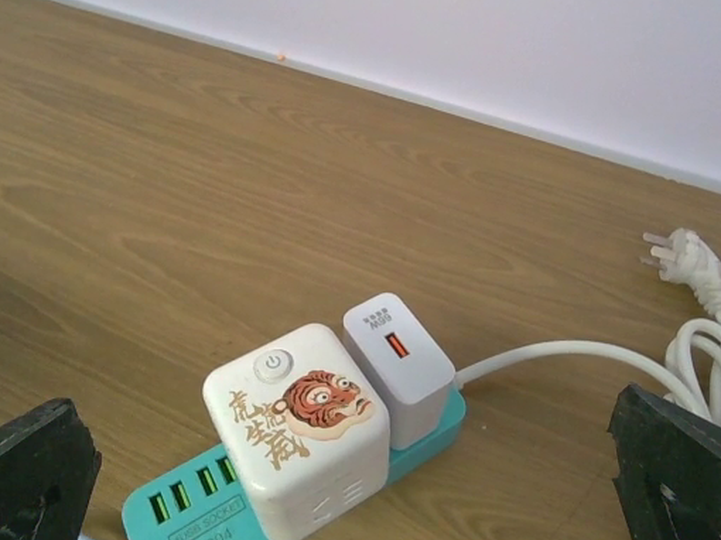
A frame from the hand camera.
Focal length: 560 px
What's the left/right, up/down, in/out move that gets the jaws onto the teal socket strip near x=178, y=519?
A) right: 72 mm, up: 135 mm, forward: 83 mm
B) left: 72 mm, up: 135 mm, forward: 83 mm
C) left: 72 mm, down: 135 mm, forward: 83 mm
D) right: 72 mm, down: 135 mm, forward: 83 mm
C)
Advance the TCP 240 mm along its approach direction: would it remain short of the white USB charger plug near x=399, y=356?
A) No
B) Yes
A)
Tell me the sideways distance I'd have to cover to line up with the white USB charger plug near x=399, y=356.
Right: 20 mm.
